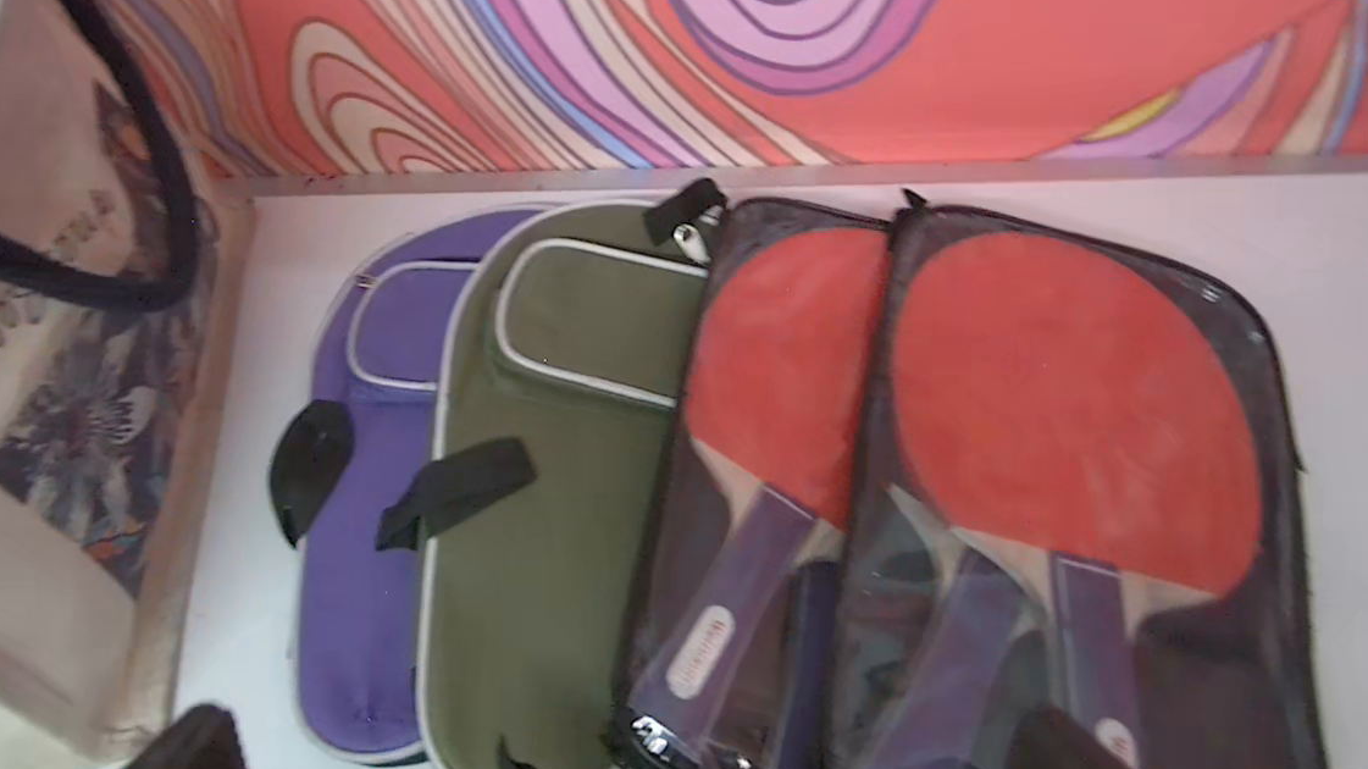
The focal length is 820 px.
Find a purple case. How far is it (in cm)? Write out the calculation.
Location: (378, 344)
Edge pixels: (325, 745), (440, 227)
Span in the image = √((440 - 325)² + (745 - 227)²) = 531 px
Real span ≈ 26.4 cm
Depth = focal length × real span / span in the image = 820 × 26.4 / 531 = 40.8 cm
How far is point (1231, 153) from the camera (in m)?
0.492
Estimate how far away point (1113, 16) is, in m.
0.446
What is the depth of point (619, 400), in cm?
39.6
